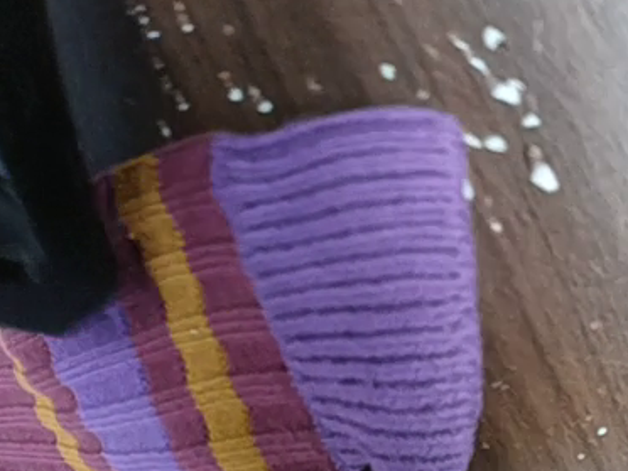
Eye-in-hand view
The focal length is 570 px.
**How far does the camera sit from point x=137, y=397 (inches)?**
About 4.5 inches.

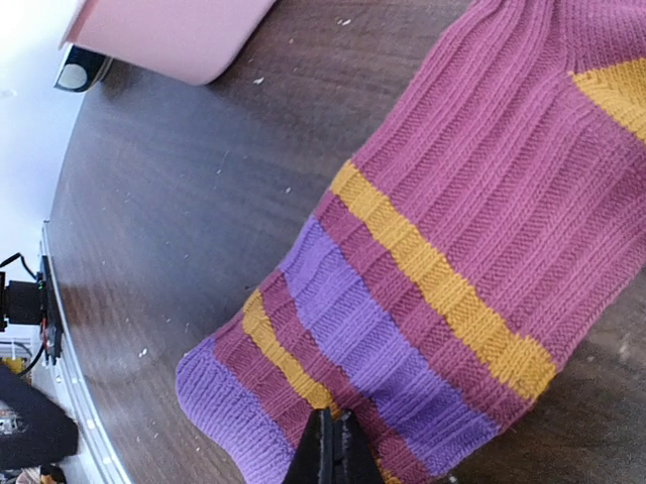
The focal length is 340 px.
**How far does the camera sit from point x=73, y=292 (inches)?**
About 11.5 inches.

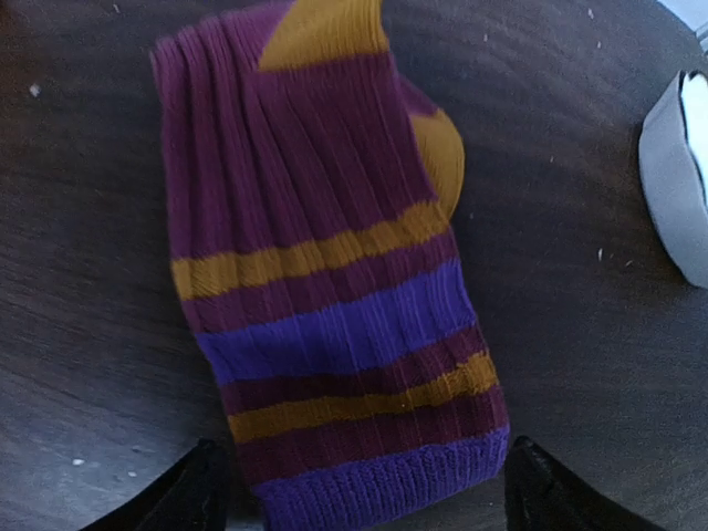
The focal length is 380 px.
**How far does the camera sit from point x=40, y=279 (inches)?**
About 4.0 inches.

